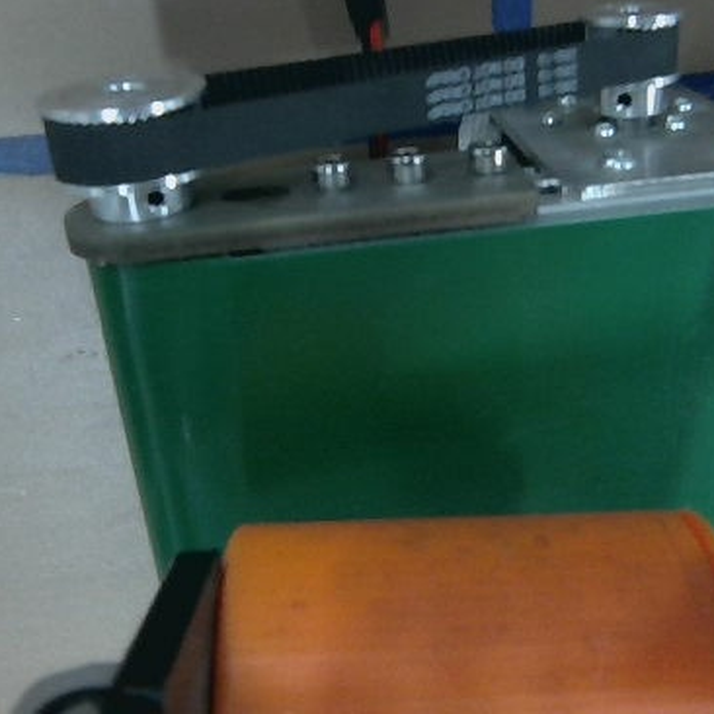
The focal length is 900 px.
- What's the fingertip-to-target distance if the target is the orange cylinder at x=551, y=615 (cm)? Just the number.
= 2.9
